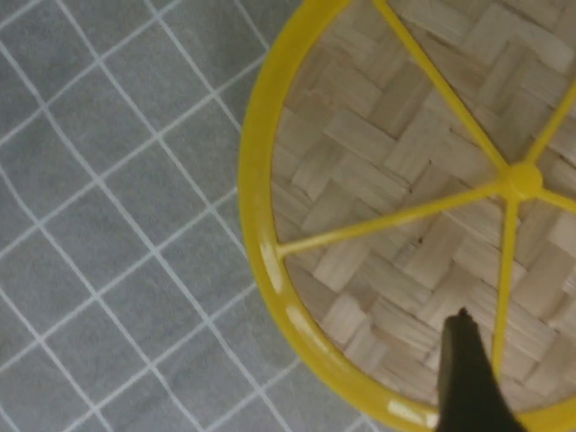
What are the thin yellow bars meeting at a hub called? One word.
spokes
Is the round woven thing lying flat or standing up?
lying flat
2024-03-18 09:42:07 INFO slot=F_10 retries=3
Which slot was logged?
The logged slot was F_10.
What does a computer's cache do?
It keeps frequently used data close at hand so it can be reached faster.
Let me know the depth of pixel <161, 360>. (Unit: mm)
313 millimetres
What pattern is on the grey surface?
a grid of pale lines
